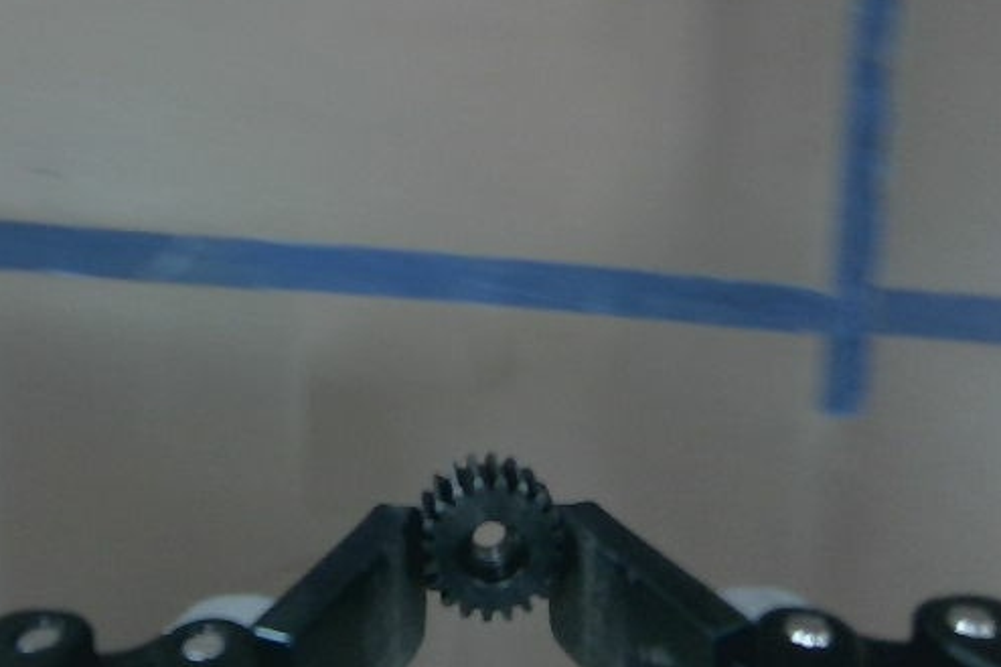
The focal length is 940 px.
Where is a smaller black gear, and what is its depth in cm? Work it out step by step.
Location: (491, 522)
Endpoints: (488, 455), (498, 612)
Size in pixels = sqrt((498 - 488)^2 + (612 - 455)^2) = 157 px
Real size: about 2.3 cm
Distance = focal length * real size / size in pixels = 940 * 2.3 / 157 = 13.8 cm
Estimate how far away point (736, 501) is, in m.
0.200
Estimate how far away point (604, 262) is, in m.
0.195
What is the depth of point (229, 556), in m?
0.198
